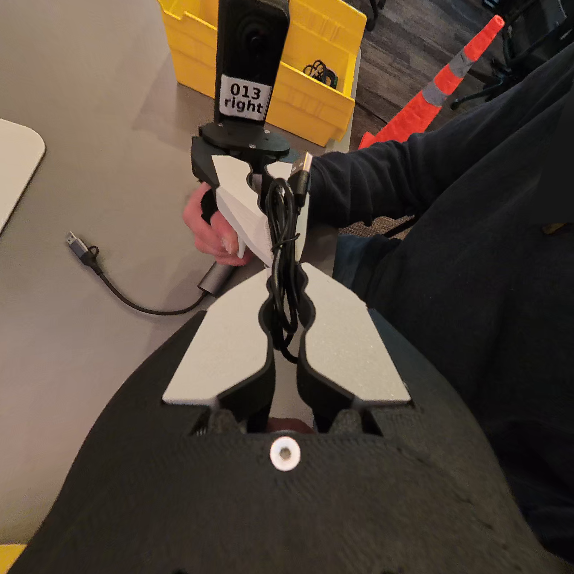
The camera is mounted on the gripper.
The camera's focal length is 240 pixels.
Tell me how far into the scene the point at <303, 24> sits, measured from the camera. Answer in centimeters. 43.5 cm.
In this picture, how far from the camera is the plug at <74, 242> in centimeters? 27.9 cm.
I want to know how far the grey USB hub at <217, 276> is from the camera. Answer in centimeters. 31.7 cm.
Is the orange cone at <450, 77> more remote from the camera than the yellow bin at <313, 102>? Yes.
